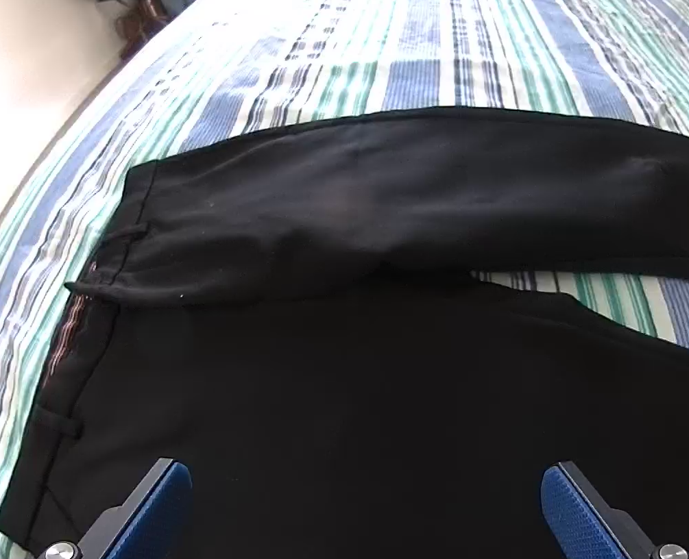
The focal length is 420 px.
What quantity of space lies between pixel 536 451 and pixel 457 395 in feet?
0.156

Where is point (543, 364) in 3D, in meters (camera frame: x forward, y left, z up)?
(0.193, -0.100, -0.041)

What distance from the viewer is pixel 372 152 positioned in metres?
0.314

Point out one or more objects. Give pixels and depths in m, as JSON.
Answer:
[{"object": "striped bed", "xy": [472, 27], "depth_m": 0.475}]

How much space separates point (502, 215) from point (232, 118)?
1.010 feet

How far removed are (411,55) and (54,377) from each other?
469mm

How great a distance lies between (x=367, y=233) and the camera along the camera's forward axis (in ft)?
0.758

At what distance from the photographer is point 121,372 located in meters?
0.238

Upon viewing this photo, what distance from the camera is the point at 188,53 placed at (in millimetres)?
572

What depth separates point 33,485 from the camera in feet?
0.652

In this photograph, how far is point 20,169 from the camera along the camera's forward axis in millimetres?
1468

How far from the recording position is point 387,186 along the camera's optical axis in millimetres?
279

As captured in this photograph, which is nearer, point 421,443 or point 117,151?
point 421,443

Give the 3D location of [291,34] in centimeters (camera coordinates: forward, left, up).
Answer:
(52.7, 7.8, 35.1)

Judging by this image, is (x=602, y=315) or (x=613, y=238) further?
(x=613, y=238)

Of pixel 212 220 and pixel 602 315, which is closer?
pixel 602 315

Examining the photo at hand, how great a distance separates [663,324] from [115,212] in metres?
0.437

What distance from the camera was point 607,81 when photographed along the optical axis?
380mm
